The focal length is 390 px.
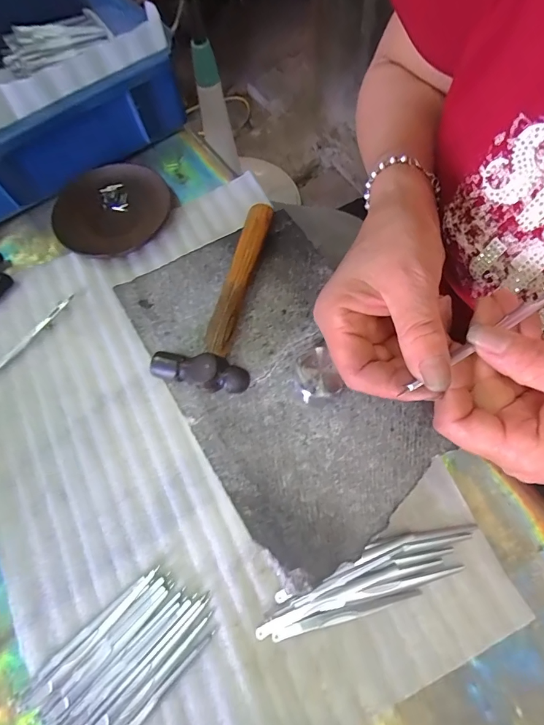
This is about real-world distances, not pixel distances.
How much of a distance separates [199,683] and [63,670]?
0.089 meters

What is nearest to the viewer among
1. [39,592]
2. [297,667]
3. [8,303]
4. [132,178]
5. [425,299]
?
[425,299]

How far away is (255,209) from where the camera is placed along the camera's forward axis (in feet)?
1.006

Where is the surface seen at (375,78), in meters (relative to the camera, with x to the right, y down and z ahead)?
(0.085, -0.232, 0.321)

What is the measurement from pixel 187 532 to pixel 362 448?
14.3 cm

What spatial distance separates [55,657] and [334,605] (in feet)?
0.617

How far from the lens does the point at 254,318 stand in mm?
284

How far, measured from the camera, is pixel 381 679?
24.1cm

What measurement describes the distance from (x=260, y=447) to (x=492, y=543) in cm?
18.1

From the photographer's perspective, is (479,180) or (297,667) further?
(297,667)

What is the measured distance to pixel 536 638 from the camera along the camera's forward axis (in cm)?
24.2

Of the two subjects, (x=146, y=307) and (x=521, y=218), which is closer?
(x=521, y=218)

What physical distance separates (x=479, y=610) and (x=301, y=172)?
1190mm

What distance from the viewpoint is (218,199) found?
0.408 meters

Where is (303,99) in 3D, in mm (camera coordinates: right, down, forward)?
(91, -754, 1130)

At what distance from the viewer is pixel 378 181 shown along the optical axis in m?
0.249

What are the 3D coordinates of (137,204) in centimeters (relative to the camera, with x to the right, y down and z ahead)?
(-13.9, -16.4, 41.0)

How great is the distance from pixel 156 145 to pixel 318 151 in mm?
846

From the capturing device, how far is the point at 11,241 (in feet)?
1.405

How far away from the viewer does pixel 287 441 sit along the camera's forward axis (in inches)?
9.72

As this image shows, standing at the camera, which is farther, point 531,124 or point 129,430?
point 129,430

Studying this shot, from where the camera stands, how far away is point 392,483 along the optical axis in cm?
23.3

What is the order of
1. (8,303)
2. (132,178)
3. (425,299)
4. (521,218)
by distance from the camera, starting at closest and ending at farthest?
(425,299)
(521,218)
(8,303)
(132,178)
